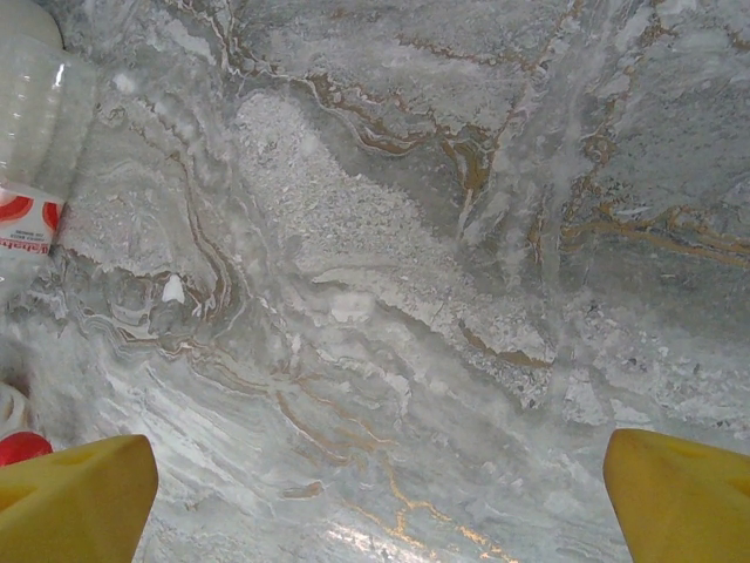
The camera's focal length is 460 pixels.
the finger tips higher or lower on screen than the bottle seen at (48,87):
lower
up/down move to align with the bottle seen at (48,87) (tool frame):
up: 6 centimetres
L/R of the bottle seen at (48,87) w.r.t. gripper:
left
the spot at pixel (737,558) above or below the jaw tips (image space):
below
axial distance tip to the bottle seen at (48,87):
31 centimetres
